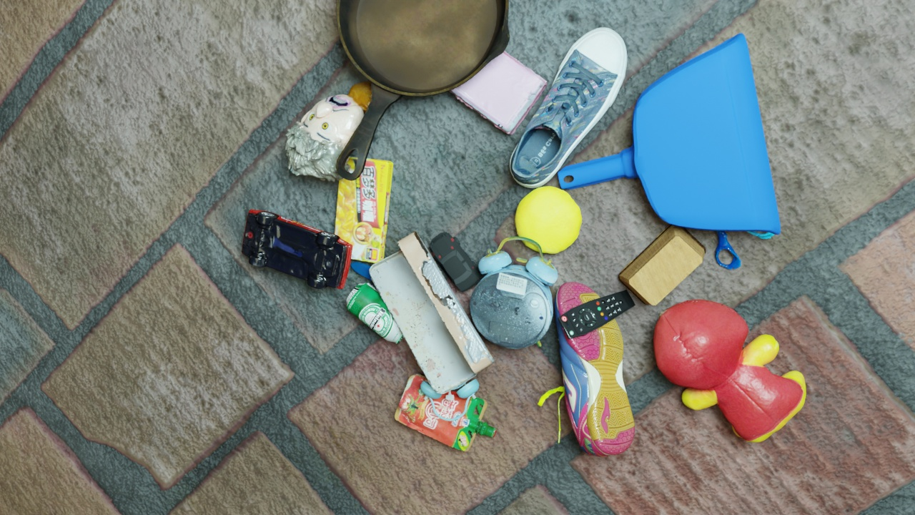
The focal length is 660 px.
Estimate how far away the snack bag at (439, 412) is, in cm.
100.5
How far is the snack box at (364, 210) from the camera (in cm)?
98.1
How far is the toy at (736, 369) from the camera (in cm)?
87.8
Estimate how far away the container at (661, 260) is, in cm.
88.6
